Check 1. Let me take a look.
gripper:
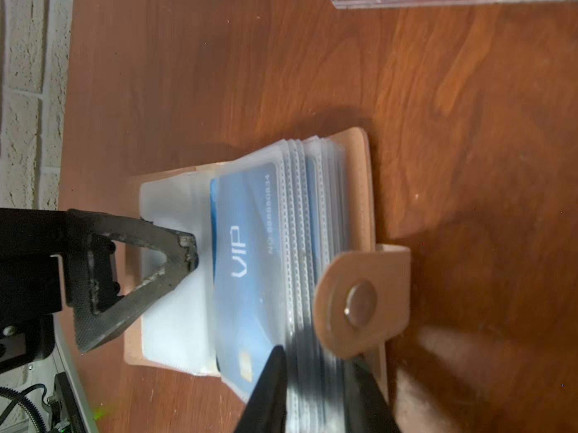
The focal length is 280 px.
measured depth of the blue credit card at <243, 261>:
11.1 cm.
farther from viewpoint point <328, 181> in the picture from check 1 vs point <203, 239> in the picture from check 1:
Point <203, 239> in the picture from check 1.
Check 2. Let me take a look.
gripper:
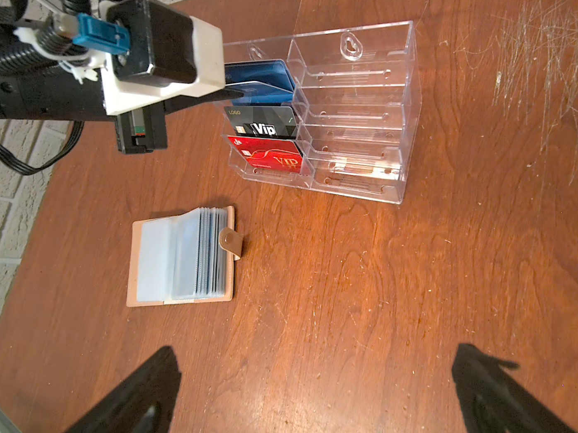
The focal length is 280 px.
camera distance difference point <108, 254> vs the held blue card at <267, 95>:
22.3 cm.
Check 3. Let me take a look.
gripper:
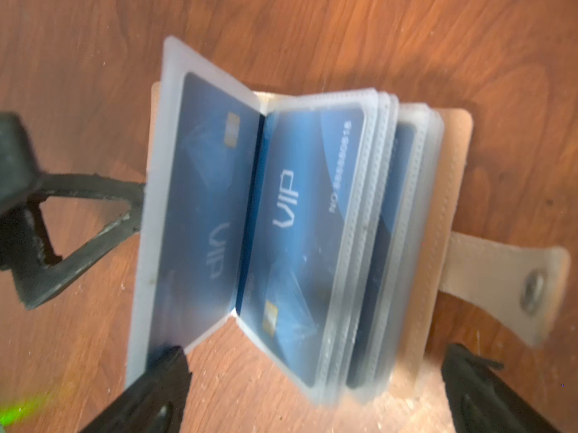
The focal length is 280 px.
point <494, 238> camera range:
9.3 cm.
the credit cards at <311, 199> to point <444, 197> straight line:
5.1 cm.
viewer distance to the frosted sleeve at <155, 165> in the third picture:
7.6 cm.
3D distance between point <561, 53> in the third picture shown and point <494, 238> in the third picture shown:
6.1 cm.
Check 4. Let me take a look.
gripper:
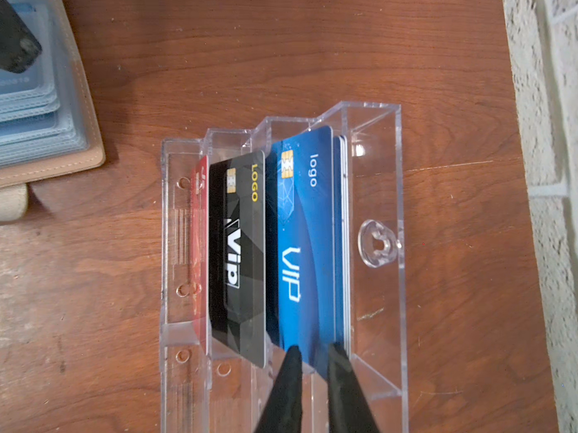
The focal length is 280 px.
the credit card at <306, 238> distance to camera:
11.1 cm.
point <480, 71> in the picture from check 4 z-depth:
22.4 cm.
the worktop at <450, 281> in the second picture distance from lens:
22.5 cm.
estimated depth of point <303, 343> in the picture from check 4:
11.1 cm.
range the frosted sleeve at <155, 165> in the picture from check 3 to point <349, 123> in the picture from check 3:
5.7 cm.
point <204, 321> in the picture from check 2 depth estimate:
35.0 cm.
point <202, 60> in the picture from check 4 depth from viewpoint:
18.2 cm.
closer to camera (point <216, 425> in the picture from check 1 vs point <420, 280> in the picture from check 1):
Point <420, 280> in the picture from check 1.
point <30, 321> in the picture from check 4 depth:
17.2 cm.
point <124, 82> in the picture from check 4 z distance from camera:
17.6 cm.
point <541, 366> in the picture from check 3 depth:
8.9 cm.
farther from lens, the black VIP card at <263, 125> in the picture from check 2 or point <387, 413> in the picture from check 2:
The black VIP card at <263, 125> in the picture from check 2.
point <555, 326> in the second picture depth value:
18.7 cm.
